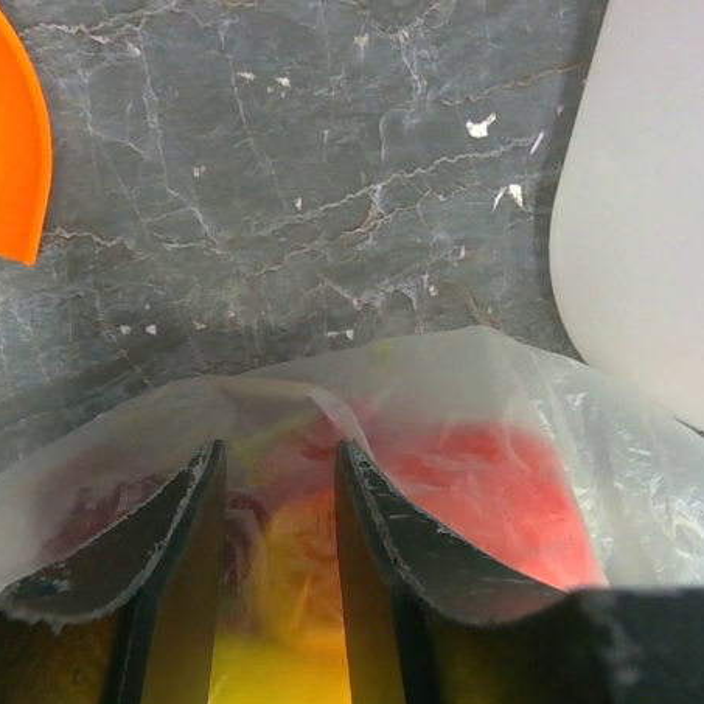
The range from the camera to the plastic bag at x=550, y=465 is 8.2 inches.
Measured sideways from the fingers, the position of the plastic bag is 3.3 inches to the right.
